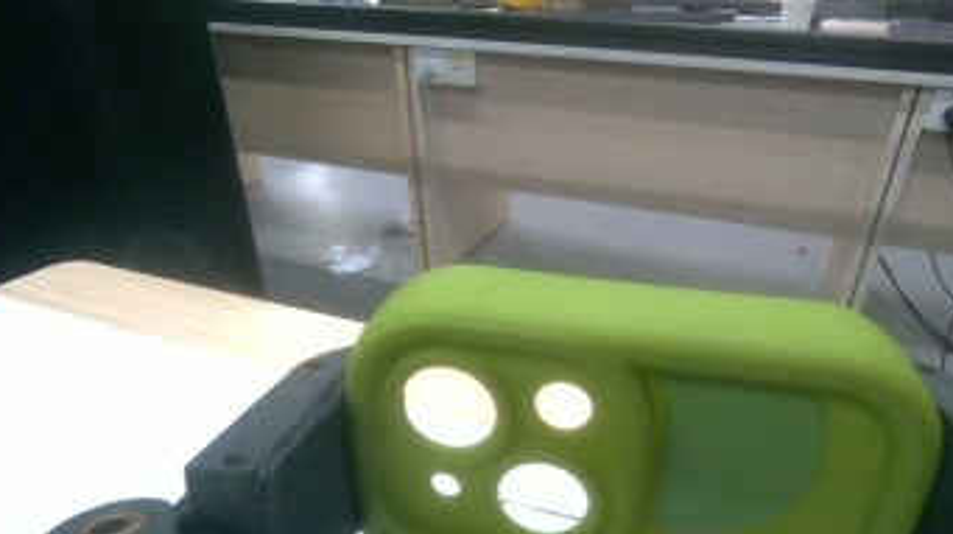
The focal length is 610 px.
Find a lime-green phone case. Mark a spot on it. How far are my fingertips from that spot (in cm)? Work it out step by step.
Where the fingertips would meet: pixel (601, 383), depth ≈ 11.2 cm
Lime-green phone case: pixel (649, 451), depth ≈ 8.0 cm
Forward = object depth − fingertip depth = 8.0 − 11.2 = -3.2 cm
Right of the fingertips ≈ 0.4 cm
Down from the fingertips ≈ 0.7 cm
Distance = √(forward² + right² + down²) = √((-3.2)² + 0.4² + 0.7²) = 3.3 cm
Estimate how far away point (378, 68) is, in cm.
161.2
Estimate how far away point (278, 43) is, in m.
1.68
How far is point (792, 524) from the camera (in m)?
0.08
